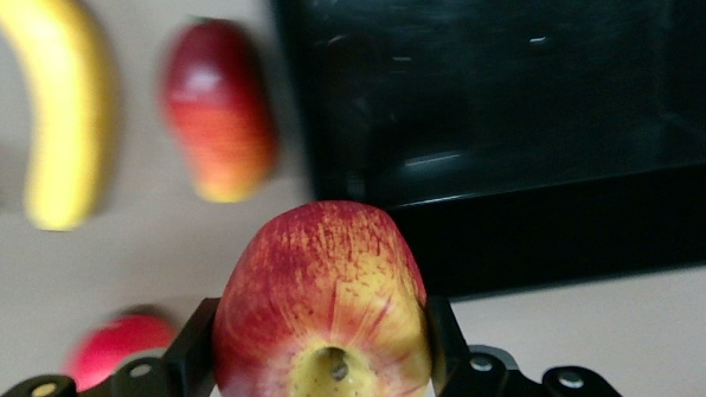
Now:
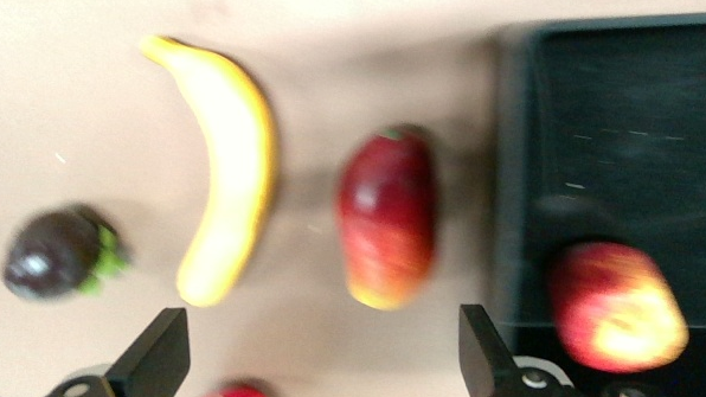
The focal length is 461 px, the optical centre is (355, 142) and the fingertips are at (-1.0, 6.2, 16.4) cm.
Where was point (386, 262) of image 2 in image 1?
[224, 148]
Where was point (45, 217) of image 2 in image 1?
out of view
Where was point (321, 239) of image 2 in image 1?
[175, 151]
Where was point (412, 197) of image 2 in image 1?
[234, 78]
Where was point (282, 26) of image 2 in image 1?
out of view
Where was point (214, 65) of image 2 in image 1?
out of view
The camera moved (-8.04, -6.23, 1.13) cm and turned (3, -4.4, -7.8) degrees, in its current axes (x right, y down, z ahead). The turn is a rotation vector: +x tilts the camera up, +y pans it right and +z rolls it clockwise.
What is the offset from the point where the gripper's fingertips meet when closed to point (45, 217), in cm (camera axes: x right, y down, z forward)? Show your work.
In image 1: out of view, so can't triangulate
Depth by eye ≈ 31.2 cm
Right of the camera ≈ -21.3 cm
Down from the camera ≈ 5.1 cm
From the fingertips = (right, down, depth) - fingertips = (-21.3, 5.1, 31.2) - (-1.0, 6.2, 16.4) = (-20.3, -1.1, 14.8) cm
Between the fingers? no
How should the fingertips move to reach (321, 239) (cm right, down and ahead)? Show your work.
In image 1: (175, 151)
Lens distortion: small
Without the rotation = (175, 151) rotated by (-3, 4.4, 7.8) degrees = (213, 153)
Disparity in x = 213 - 321 = -108 px
Pixels from centre = 213 - 355 = -142 px
Depth = (focal length · move right - pixels from centre · move ahead) / disparity = (461 · (-8.04) - (-142) · 1.13) / (-108) = (-3706.44 - (-160.46)) / (-108) = -3545.98 / (-108) = 32.8 cm
Right of the camera = (x - centre x) · depth / focal length = (321 - 355) · 32.8 / 461 = -2.4 cm
Down from the camera = (y - centre y) · depth / focal length = (239 - 142) · 32.8 / 461 = 6.9 cm
From the fingertips = (right, down, depth) - fingertips = (-2.4, 6.9, 32.8) - (-1.0, 6.2, 16.4) = (-1.4, 0.7, 16.4) cm
Between the fingers? no
